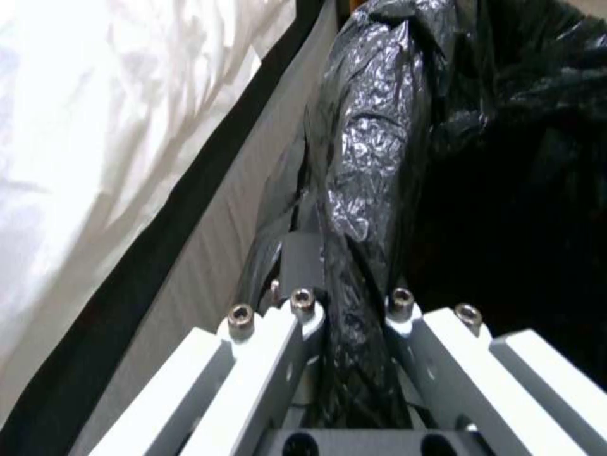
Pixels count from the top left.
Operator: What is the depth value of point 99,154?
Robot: The camera is 0.297 m from point 99,154.
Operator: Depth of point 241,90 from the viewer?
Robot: Depth: 0.565 m.
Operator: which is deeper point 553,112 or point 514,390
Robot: Point 553,112, I'd say.
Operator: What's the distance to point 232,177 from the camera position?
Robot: I'd say 0.608 m.
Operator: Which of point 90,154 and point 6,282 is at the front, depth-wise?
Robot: The nearer one is point 6,282.
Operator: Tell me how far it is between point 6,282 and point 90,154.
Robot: Looks like 0.106 m.
